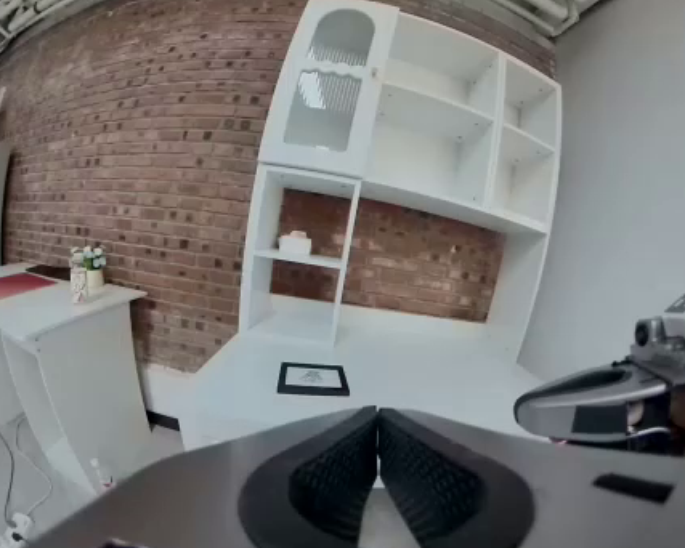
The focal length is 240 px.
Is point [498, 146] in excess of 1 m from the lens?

no

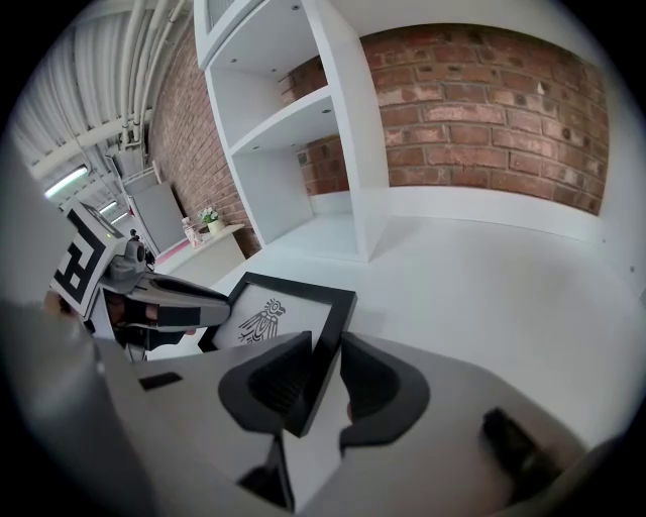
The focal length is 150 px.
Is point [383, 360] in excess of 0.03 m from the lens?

yes

